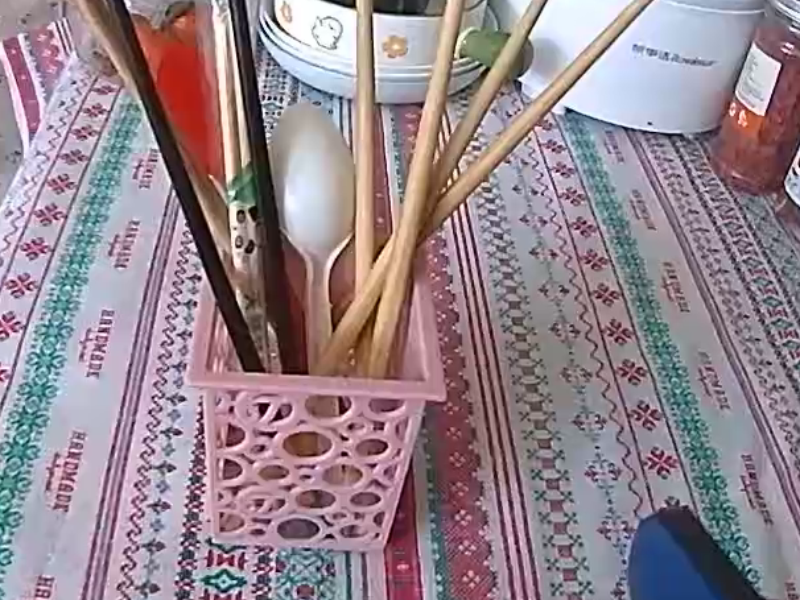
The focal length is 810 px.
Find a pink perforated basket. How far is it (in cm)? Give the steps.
Pixel: (304, 459)
Opposite edges: (205, 432), (423, 409)
Apparent size = √((423 − 205)² + (432 − 409)²) = 219 px
Real size ≈ 6.9 cm
Distance from the camera = focal length × real size ÷ apparent size = 810 × 6.9 ÷ 219 = 25.5 cm
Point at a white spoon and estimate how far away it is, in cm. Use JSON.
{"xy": [310, 161], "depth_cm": 26.9}
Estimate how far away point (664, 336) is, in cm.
39.8
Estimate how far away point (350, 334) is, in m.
0.276
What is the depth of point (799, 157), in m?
0.450
